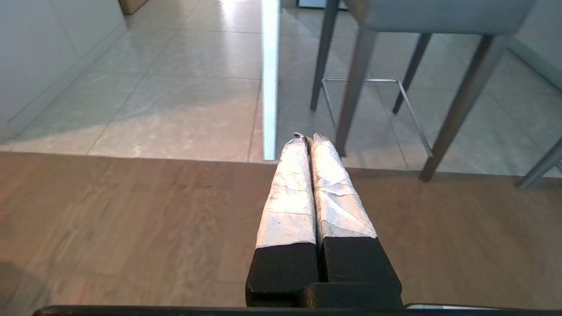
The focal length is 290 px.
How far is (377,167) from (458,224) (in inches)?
12.48

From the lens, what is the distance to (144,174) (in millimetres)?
984

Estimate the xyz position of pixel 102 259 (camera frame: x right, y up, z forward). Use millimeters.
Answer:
(-491, -270, 772)

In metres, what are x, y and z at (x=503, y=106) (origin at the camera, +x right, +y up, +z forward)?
(1.089, 0.267, 1.377)

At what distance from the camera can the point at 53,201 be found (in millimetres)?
890

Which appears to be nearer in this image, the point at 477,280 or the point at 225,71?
the point at 477,280

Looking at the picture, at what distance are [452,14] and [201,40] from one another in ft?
4.92

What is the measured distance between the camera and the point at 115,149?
1.06 meters

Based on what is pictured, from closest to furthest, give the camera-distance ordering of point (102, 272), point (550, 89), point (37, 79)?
1. point (102, 272)
2. point (37, 79)
3. point (550, 89)

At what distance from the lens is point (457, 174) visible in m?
1.05

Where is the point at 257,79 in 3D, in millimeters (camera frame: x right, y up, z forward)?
(-126, 420, 1461)

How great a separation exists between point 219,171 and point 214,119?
0.30 metres

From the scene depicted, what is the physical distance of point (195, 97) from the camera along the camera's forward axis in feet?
4.33

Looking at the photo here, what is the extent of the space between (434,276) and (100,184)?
3.525 feet

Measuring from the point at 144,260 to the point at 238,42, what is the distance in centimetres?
141.4

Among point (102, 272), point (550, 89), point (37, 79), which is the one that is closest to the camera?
point (102, 272)

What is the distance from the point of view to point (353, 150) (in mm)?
1118

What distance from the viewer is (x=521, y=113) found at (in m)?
1.34

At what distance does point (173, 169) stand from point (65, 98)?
28.67 inches

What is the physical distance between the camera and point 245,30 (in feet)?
6.22

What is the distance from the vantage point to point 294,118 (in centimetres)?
124.6

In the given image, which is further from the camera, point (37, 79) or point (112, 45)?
point (112, 45)

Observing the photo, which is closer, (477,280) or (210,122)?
(477,280)
